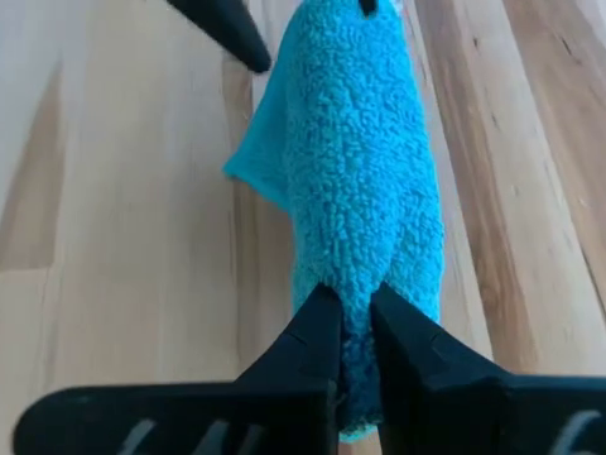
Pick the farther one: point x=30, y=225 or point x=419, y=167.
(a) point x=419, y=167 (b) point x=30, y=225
(b) point x=30, y=225
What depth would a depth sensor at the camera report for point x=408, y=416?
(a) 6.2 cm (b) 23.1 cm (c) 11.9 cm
(a) 6.2 cm
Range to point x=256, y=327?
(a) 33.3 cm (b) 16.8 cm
(b) 16.8 cm
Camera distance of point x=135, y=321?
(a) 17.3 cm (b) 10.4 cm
(a) 17.3 cm
